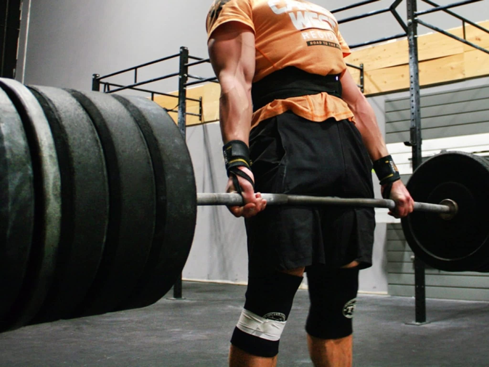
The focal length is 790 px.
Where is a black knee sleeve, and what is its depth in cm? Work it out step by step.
Pixel: (265, 313)
Edges: (249, 353), (282, 272)
Size in pixels = sqrt((282 - 249)**2 + (353 - 272)**2) = 87 px
Real size ~ 31.7 cm
Distance from the camera = focal length * real size / size in pixels = 790 * 31.7 / 87 = 287.9 cm
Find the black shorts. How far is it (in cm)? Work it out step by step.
Pixel: (310, 174)
Edges: (307, 120), (311, 263)
Size in pixels = sqrt((311 - 307)**2 + (263 - 120)**2) = 143 px
Real size ~ 54.1 cm
Distance from the camera = focal length * real size / size in pixels = 790 * 54.1 / 143 = 298.9 cm
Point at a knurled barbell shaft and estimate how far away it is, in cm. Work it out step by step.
Pixel: (318, 200)
Edges: (197, 196), (455, 206)
Size in pixels = sqrt((455 - 197)**2 + (206 - 196)**2) = 258 px
Real size ~ 93.9 cm
Distance from the camera = focal length * real size / size in pixels = 790 * 93.9 / 258 = 287.5 cm
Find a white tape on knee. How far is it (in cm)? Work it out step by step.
Pixel: (260, 326)
Edges: (239, 319), (281, 332)
Size in pixels = sqrt((281 - 239)**2 + (332 - 319)**2) = 44 px
Real size ~ 16.1 cm
Distance from the camera = focal length * real size / size in pixels = 790 * 16.1 / 44 = 289.1 cm
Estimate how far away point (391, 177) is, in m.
3.388
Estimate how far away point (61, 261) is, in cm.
228.4
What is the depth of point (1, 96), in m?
2.283
